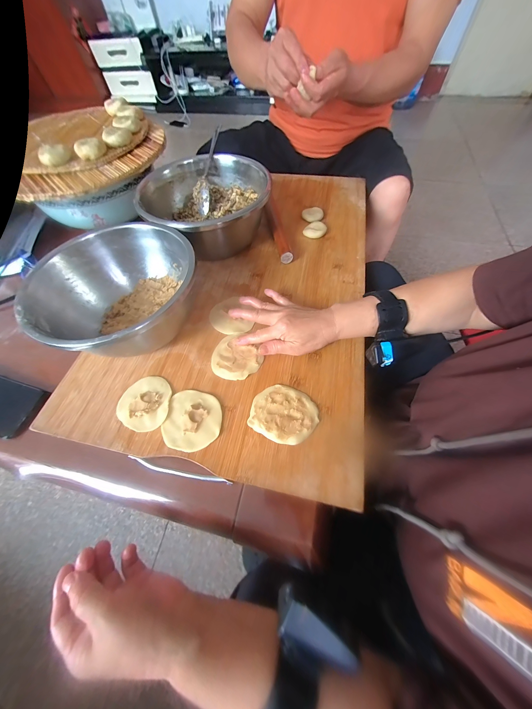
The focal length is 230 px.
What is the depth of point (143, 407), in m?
0.317
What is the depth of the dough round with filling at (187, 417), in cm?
30.6
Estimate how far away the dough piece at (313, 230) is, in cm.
49.3
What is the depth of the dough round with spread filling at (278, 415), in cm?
30.8
